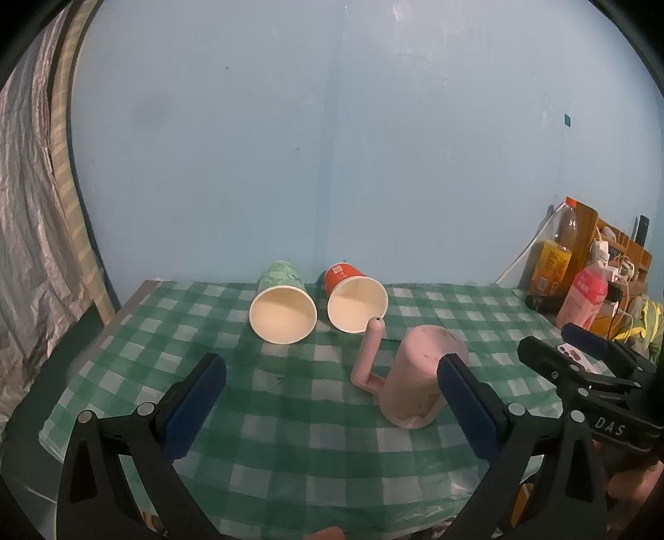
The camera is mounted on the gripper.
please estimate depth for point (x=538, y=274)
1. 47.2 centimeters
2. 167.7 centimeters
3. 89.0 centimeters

1. 47.2 centimeters

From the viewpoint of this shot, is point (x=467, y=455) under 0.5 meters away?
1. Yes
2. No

1. Yes

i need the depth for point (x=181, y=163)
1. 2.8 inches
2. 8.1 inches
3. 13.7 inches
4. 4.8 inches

3. 13.7 inches

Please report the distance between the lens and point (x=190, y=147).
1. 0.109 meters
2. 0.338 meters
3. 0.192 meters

2. 0.338 meters

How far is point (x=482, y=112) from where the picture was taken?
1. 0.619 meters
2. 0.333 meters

2. 0.333 meters

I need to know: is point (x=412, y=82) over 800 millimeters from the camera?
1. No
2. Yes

1. No

